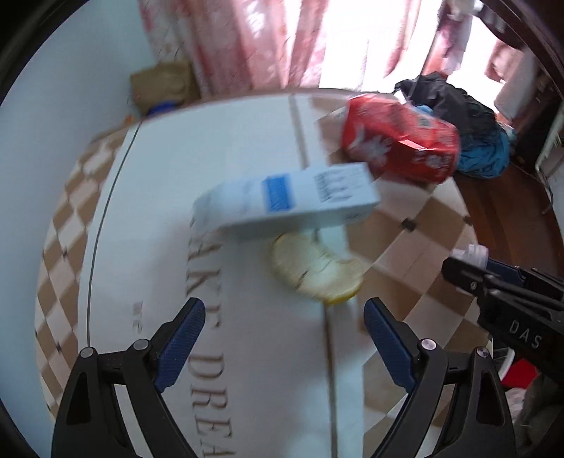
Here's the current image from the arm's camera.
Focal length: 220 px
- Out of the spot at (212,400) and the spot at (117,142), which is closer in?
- The spot at (212,400)
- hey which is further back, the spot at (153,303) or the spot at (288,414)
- The spot at (153,303)
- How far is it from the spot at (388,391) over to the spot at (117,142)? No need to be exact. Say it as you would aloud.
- Forty-four centimetres
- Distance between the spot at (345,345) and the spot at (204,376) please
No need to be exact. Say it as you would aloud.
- Ten centimetres
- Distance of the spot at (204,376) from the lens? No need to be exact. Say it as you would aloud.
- Thirteen centimetres
